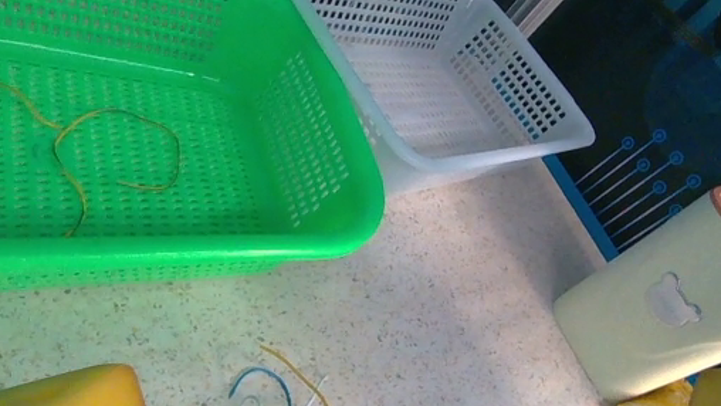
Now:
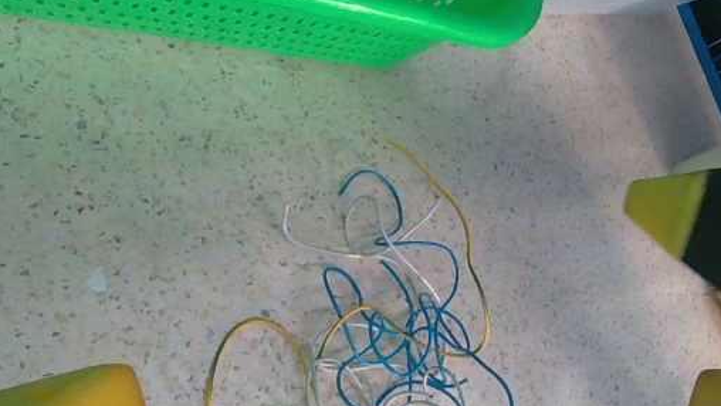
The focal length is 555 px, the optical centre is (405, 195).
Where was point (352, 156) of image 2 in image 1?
[240, 358]
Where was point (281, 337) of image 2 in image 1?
out of view
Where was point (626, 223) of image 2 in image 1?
[514, 365]
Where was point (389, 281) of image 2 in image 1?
out of view
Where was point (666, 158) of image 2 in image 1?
[545, 295]
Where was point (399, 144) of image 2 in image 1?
[285, 337]
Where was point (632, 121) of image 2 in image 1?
[508, 268]
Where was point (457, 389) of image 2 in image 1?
out of view
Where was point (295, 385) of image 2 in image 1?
out of view
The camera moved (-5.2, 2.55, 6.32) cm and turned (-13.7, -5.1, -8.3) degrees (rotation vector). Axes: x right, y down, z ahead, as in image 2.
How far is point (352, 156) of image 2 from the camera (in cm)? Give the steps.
In image 1: (240, 358)
Lens distortion: small
With the camera's turn undone = (240, 358) rotated by (13.7, 5.1, 8.3) degrees = (286, 199)
Parallax in x = 286 - 352 = -66 px
Pixels from centre = 286 - 405 = -119 px
Depth = (focal length * move right - pixels from centre * move ahead) / parallax = (555 * (-5.2) - (-119) * 6.32) / (-66) = (-2886 - (-752.08)) / (-66) = -2133.92 / (-66) = 32.3 cm
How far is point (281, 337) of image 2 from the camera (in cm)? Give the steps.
In image 1: out of view, so can't triangulate
Estimated depth ≈ 26.2 cm
